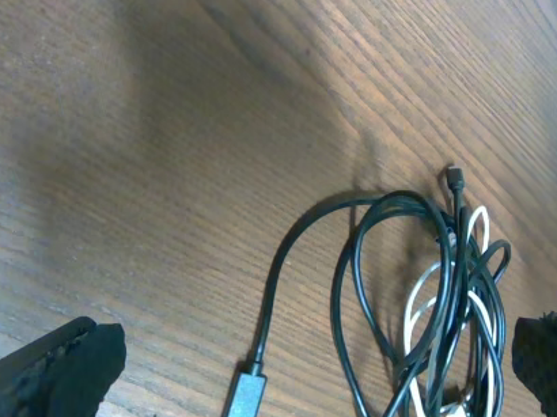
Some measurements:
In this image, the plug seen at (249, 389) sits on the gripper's left.
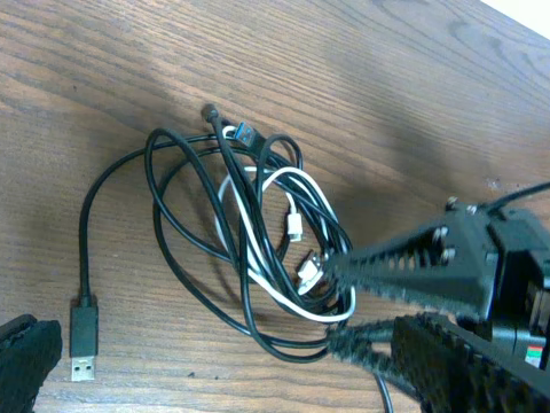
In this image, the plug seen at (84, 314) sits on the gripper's left.
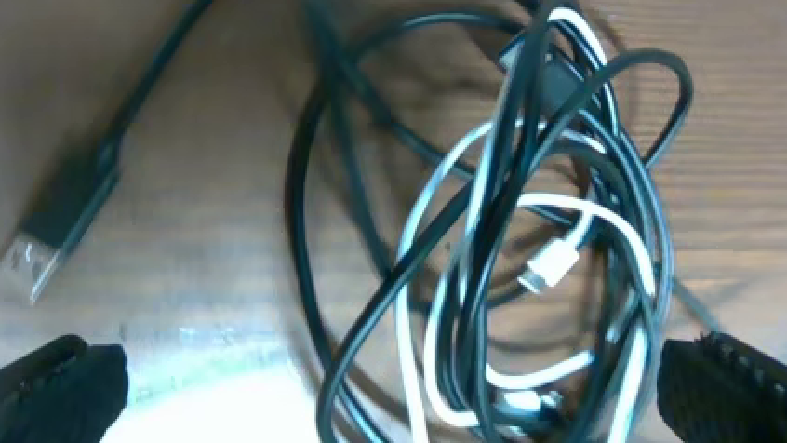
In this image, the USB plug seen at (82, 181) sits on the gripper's left.
